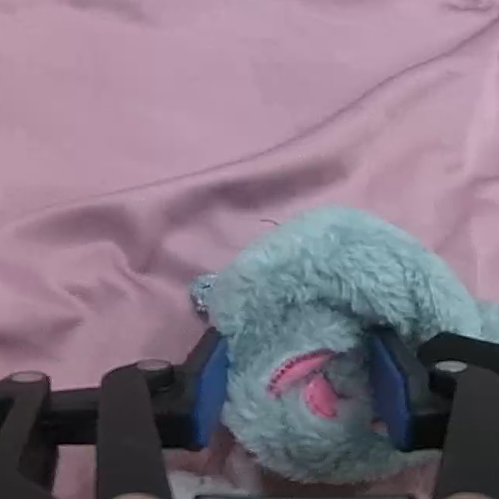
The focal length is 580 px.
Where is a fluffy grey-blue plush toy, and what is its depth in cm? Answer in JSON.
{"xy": [340, 308], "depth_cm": 14.1}
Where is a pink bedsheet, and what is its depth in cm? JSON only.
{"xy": [78, 62], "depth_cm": 22.7}
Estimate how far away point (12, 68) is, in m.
0.213
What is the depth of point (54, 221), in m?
0.188
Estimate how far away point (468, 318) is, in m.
0.145
